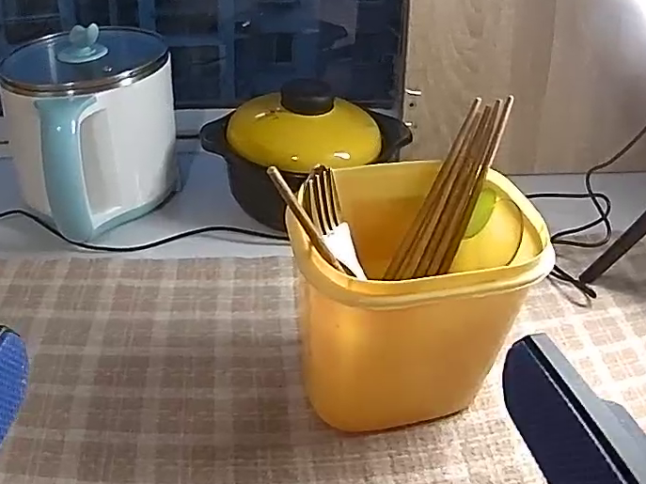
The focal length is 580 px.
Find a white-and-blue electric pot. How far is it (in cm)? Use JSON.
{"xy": [87, 96], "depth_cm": 46.2}
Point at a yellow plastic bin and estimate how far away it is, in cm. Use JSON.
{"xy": [390, 351], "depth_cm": 29.4}
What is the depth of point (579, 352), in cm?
39.1
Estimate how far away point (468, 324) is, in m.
0.290
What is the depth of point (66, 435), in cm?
33.7
